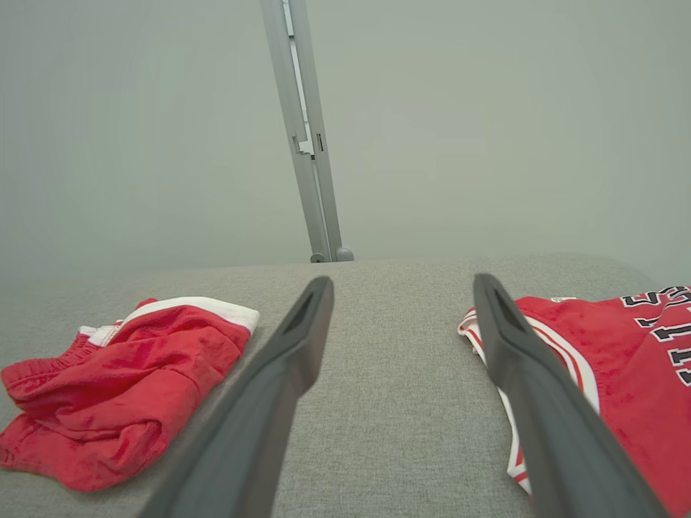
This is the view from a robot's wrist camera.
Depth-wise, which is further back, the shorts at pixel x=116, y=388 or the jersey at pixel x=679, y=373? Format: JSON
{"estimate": "shorts"}
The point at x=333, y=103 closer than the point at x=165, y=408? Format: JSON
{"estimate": false}
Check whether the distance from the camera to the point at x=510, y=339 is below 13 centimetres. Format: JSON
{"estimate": true}
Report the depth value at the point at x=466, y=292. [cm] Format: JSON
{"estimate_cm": 40.0}
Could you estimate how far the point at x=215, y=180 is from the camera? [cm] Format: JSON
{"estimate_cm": 80.5}
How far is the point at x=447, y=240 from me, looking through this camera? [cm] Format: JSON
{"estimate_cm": 79.2}
